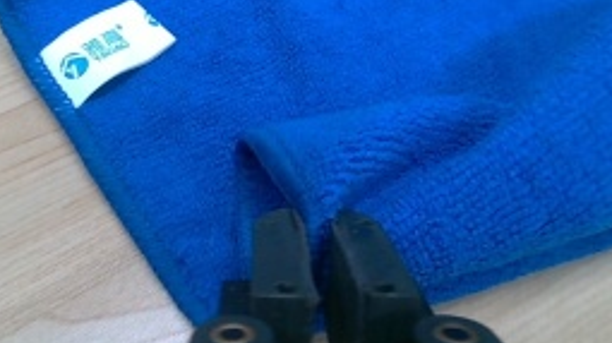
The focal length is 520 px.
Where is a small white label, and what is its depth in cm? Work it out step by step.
Position in the image: (121, 37)
Edges: (57, 78), (152, 18)
Span in pixels = sqrt((152 - 57)^2 + (78 - 18)^2) = 112 px
True span: about 3.4 cm
Depth = focal length * true span / span in pixels = 520 * 3.4 / 112 = 15.8 cm
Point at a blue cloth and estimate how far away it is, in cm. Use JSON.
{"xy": [495, 89], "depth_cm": 14.1}
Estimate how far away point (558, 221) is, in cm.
12.1
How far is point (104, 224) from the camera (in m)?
0.13
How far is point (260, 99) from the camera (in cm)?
14.5
